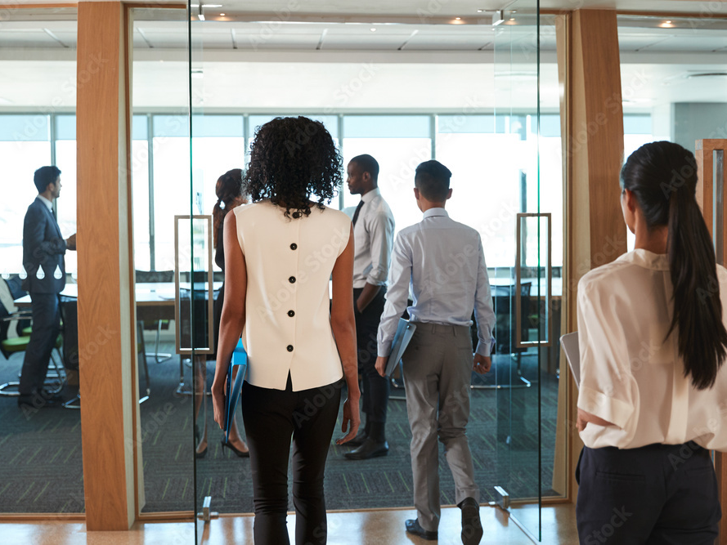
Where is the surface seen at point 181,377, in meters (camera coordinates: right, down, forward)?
(-0.81, 0.47, 3.03)

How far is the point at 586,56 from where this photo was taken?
3.17m

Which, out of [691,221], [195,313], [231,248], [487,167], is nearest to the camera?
[691,221]

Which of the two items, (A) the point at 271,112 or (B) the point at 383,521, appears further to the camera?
(A) the point at 271,112

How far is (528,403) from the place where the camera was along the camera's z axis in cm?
318

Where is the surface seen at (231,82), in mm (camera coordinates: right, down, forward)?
(-1437, -2082, 7403)

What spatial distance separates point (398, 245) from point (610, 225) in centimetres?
101

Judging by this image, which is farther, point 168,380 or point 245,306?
point 168,380

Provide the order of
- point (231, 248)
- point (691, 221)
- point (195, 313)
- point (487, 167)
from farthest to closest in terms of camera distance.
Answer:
point (487, 167), point (195, 313), point (231, 248), point (691, 221)

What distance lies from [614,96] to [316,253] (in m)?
1.93

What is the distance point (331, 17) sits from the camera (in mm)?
3423

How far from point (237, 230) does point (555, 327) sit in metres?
1.73

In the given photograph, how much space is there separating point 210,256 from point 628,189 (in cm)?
207

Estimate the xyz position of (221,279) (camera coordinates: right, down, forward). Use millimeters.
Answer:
(-787, 36, 3754)

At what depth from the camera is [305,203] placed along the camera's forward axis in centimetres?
204

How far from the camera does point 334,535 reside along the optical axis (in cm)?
308

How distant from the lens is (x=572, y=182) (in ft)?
10.4

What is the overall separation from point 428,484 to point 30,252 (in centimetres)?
220

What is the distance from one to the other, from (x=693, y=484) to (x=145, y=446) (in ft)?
8.02

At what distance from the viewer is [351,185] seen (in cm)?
439

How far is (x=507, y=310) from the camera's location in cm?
395

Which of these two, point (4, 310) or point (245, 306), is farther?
point (4, 310)

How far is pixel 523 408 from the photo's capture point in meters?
3.22
